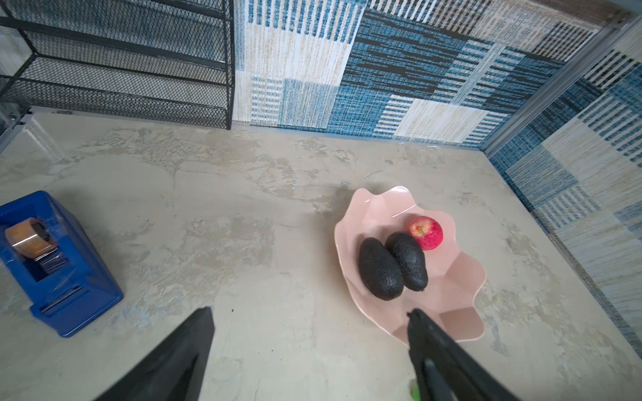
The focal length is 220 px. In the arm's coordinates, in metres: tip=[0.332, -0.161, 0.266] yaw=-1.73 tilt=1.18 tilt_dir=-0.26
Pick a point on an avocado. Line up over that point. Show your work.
Avocado: at (380, 270)
Going straight down, the gripper lands at: (264, 371)
Error right in the image ≈ 0.148 m
Error up in the image ≈ 0.111 m
Image right, in the arm's axes = (cos(yaw), sin(yaw)) = (cos(-1.73), sin(-1.73)) = (-0.159, -0.987)
Image up, in the arm's axes = (-sin(yaw), cos(yaw)) = (0.987, -0.159)
Move = error right · image right + error up · image up = 0.148 · (-0.159, -0.987) + 0.111 · (0.987, -0.159) = (0.086, -0.164) m
New position = tip + move = (0.332, -0.161) + (0.086, -0.164) = (0.418, -0.325) m
Distance to move = √(0.086² + (-0.164)²) = 0.185 m
Lined up before the move (within 0.02 m)? 0.185 ≥ 0.02, so no
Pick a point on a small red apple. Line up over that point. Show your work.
Small red apple: at (424, 229)
Going straight down, the gripper lands at: (264, 371)
Error right in the image ≈ 0.242 m
Error up in the image ≈ 0.184 m
Image right, in the arm's axes = (cos(yaw), sin(yaw)) = (cos(-1.73), sin(-1.73)) = (-0.159, -0.987)
Image up, in the arm's axes = (-sin(yaw), cos(yaw)) = (0.987, -0.159)
Move = error right · image right + error up · image up = 0.242 · (-0.159, -0.987) + 0.184 · (0.987, -0.159) = (0.143, -0.268) m
New position = tip + move = (0.332, -0.161) + (0.143, -0.268) = (0.475, -0.429) m
Distance to move = √(0.143² + (-0.268)²) = 0.304 m
Lined up before the move (within 0.02 m)? 0.304 ≥ 0.02, so no
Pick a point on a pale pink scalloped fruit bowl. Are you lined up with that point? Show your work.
Pale pink scalloped fruit bowl: at (378, 215)
Going straight down, the gripper lands at: (264, 371)
Error right in the image ≈ 0.181 m
Error up in the image ≈ 0.228 m
Image right, in the arm's axes = (cos(yaw), sin(yaw)) = (cos(-1.73), sin(-1.73)) = (-0.159, -0.987)
Image up, in the arm's axes = (-sin(yaw), cos(yaw)) = (0.987, -0.159)
Move = error right · image right + error up · image up = 0.181 · (-0.159, -0.987) + 0.228 · (0.987, -0.159) = (0.196, -0.215) m
New position = tip + move = (0.332, -0.161) + (0.196, -0.215) = (0.528, -0.376) m
Distance to move = √(0.196² + (-0.215)²) = 0.291 m
Lined up (within 0.02 m)? 0.291 ≥ 0.02, so no
